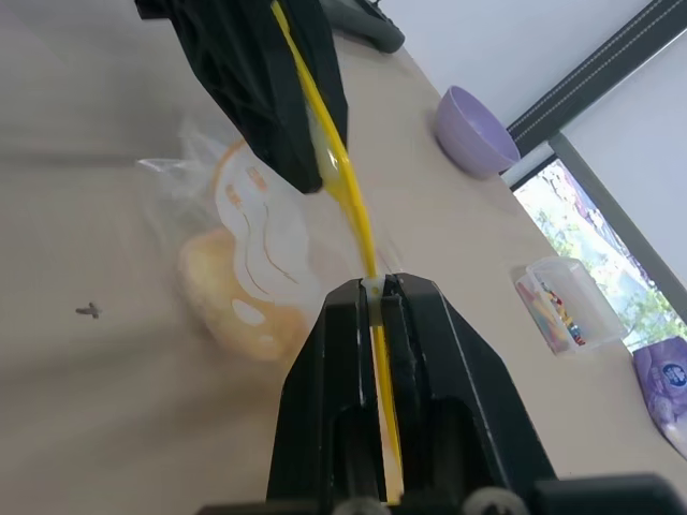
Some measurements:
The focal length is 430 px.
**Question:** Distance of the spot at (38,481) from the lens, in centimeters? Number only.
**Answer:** 11.3

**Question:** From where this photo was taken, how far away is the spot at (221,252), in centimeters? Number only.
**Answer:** 18.5

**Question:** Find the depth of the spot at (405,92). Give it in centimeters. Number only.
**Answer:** 54.6

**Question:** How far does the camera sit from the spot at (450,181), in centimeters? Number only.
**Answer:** 47.2

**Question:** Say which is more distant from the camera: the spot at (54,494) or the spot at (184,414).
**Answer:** spot at (184,414)

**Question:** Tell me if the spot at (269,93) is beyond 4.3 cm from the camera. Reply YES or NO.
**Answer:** YES.

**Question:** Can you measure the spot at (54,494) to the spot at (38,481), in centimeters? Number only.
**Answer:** 0.5

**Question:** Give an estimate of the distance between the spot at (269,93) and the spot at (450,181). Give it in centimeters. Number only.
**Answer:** 39.6

